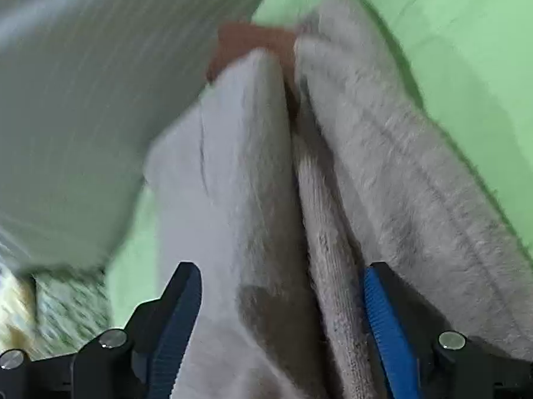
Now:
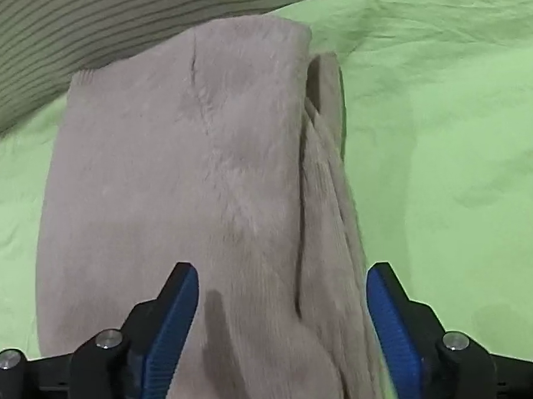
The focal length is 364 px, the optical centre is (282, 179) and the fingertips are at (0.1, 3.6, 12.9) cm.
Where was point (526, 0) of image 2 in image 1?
out of view
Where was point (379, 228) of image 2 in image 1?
[500, 155]
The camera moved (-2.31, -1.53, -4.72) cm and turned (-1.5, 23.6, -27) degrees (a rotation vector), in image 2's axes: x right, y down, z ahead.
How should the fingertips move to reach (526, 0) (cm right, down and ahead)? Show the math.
Same point in image 1: out of view, so can't triangulate
Depth ≈ 18.0 cm
Right of the camera ≈ 16.2 cm
Down from the camera ≈ -11.9 cm
Offset = (right, down, depth) − fingertips = (16.2, -11.9, 18.0) − (0.1, 3.6, 12.9) = (16.1, -15.5, 5.1) cm
If I closed now, would that point be between the fingertips? no
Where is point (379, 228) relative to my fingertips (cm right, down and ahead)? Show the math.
Same point in image 1: (500, 155)
Lens distortion: too large to triangulate
Depth ≈ 18.3 cm
Right of the camera ≈ 5.1 cm
Down from the camera ≈ 2.5 cm
Offset = (right, down, depth) − fingertips = (5.1, 2.5, 18.3) − (0.1, 3.6, 12.9) = (5.0, -1.1, 5.4) cm
If I closed now, would that point be between the fingertips? no
